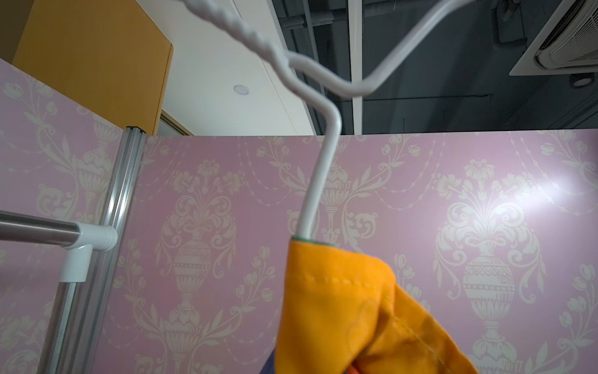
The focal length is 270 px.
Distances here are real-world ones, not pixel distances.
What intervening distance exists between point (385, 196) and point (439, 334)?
446mm

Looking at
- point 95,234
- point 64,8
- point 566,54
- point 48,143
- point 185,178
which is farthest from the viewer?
point 566,54

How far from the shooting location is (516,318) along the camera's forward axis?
41.8 centimetres

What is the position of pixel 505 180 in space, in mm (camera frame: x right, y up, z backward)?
(381, 11, -475)

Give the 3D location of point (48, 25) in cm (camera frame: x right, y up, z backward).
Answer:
(-105.1, 63.4, -121.9)

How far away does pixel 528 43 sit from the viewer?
6.239 feet

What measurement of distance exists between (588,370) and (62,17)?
1975mm

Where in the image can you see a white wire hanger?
[323,174]

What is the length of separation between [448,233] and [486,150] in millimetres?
168

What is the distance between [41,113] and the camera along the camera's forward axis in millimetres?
488

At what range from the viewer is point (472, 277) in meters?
0.448

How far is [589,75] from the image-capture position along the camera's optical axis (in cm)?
197.7

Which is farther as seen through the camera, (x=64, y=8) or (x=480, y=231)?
(x=64, y=8)

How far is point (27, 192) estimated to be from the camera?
0.470 metres

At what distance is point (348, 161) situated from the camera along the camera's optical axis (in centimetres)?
55.1

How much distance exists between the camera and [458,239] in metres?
0.468

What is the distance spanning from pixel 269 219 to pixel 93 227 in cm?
29.5

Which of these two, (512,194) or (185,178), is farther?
(185,178)
